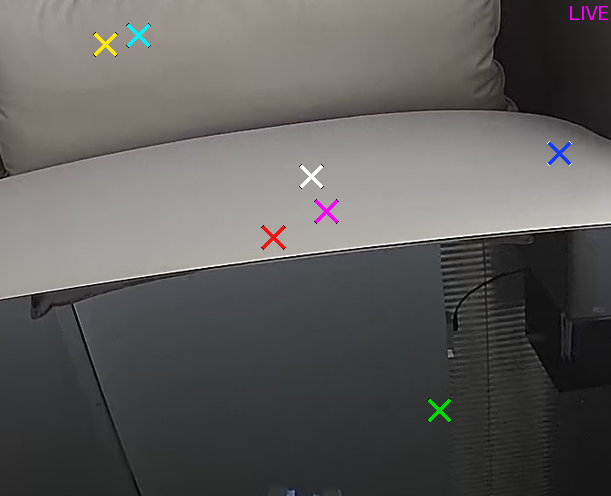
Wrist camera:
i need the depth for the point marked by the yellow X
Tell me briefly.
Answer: It's about 44.8 in away.
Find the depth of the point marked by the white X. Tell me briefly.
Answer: Close to 34.5 in.
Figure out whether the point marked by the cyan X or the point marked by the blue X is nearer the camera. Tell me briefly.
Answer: Should be the point marked by the blue X.
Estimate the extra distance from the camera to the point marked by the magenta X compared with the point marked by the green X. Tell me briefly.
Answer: Estimated 19.0 in.
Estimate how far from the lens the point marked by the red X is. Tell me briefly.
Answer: It's about 27.3 in away.
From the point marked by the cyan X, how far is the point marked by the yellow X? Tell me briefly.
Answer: I'd say 2.5 in.
